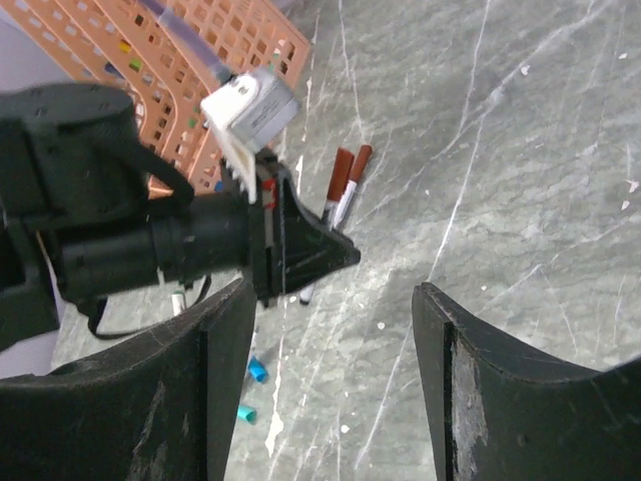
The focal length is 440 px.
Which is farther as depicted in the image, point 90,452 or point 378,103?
point 378,103

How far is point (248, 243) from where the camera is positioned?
28.6 centimetres

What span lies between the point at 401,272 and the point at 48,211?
0.896 ft

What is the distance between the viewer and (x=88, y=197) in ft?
0.75

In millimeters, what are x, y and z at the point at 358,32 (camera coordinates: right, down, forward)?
(48, -261, 541)

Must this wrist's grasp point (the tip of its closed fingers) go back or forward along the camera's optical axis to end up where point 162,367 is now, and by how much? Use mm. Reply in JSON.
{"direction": "back", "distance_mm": 67}

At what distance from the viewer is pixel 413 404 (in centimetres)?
35.0

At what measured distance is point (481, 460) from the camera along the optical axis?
7.1 cm

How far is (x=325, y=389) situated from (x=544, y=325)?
0.663ft

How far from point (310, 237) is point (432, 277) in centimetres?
12.0

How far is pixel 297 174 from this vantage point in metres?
0.52

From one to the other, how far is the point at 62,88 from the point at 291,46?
0.40 m

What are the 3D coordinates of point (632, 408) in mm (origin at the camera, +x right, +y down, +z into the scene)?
(27, 15, 36)

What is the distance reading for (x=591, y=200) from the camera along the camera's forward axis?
1.031ft

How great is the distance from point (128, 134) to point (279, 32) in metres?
0.39

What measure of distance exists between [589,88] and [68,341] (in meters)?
0.79

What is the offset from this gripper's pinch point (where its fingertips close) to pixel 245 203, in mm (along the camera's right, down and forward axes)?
(-51, -41, 125)

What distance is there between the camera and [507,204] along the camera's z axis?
1.161ft

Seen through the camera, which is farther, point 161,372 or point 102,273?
point 102,273

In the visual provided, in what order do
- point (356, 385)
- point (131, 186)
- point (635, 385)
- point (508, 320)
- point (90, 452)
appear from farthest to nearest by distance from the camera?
point (356, 385) > point (508, 320) > point (131, 186) > point (90, 452) > point (635, 385)

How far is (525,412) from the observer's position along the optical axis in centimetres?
5.1

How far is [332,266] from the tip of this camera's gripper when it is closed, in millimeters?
203

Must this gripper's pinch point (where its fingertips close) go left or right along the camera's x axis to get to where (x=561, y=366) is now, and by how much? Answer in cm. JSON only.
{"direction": "right", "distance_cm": 3.8}

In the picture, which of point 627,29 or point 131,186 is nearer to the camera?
point 131,186

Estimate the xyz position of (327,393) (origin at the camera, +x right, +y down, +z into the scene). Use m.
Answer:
(0.007, 0.141, 0.403)

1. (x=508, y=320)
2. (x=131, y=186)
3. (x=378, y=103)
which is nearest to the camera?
(x=131, y=186)

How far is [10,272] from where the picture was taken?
0.23 m
